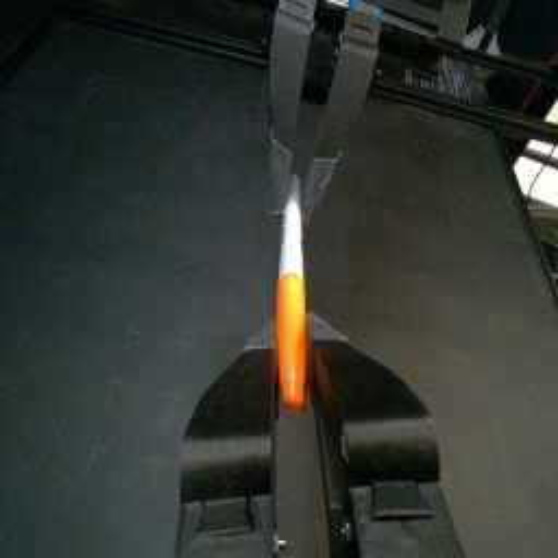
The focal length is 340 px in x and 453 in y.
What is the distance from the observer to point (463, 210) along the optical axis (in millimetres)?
475

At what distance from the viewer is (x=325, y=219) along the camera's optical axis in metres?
0.426

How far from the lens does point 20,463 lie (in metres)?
0.260

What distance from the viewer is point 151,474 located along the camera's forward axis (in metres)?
0.270

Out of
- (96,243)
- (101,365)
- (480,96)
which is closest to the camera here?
(101,365)

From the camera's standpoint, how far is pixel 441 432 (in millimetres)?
321

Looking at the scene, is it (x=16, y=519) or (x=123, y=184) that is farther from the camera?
(x=123, y=184)

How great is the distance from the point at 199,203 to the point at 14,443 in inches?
9.65

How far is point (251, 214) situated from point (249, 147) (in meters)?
0.097

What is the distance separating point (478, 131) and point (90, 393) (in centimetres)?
63.4

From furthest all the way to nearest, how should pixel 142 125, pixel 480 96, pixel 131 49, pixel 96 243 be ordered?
1. pixel 480 96
2. pixel 131 49
3. pixel 142 125
4. pixel 96 243

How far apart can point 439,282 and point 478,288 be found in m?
0.051

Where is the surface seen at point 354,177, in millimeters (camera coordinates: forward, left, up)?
(471, -104, 109)

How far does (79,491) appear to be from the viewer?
25.7 centimetres

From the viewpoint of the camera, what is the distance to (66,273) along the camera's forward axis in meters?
0.339

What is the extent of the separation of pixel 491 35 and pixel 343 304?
61.4cm

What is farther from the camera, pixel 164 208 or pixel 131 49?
pixel 131 49

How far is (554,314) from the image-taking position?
0.412 meters

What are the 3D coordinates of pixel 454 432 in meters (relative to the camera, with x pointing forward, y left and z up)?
(0.323, -0.168, -0.107)

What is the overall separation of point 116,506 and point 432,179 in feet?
1.594

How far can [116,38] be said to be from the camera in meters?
0.542

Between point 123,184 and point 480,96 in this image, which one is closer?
point 123,184

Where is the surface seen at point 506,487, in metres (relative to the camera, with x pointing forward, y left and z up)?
(0.307, -0.208, -0.139)
